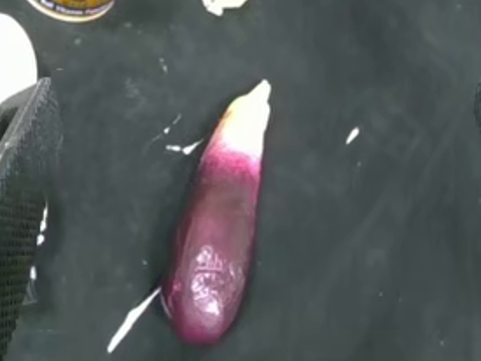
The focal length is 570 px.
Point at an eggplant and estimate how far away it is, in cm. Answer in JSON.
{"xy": [216, 235], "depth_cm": 28.5}
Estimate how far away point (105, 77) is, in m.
0.337
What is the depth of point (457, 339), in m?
0.367
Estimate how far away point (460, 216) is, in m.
0.415
